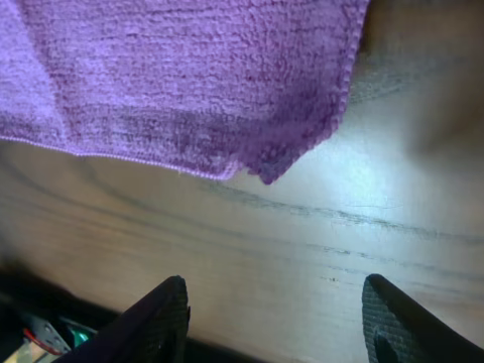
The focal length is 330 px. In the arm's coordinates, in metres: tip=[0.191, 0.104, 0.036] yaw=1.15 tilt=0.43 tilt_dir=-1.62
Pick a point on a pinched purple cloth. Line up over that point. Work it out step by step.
Pinched purple cloth: pixel (195, 86)
Where the gripper would land: (321, 201)
Error right in the image ≈ -0.053 m
Error up in the image ≈ 0.042 m
Image right, in the arm's axes = (cos(yaw), sin(yaw)) = (cos(1.15), sin(1.15)) = (0.408, 0.913)
Image up, in the arm's axes = (-sin(yaw), cos(yaw)) = (-0.913, 0.408)
Move = error right · image right + error up · image up = -0.053 · (0.408, 0.913) + 0.042 · (-0.913, 0.408) = (-0.060, -0.031) m
Goal = tip + move = (0.191, 0.104) + (-0.060, -0.031) = (0.131, 0.073) m
Distance to move = √((-0.060)² + (-0.031)²) = 0.068 m
Lined up before the move (within 0.02 m)? 0.068 ≥ 0.02, so no
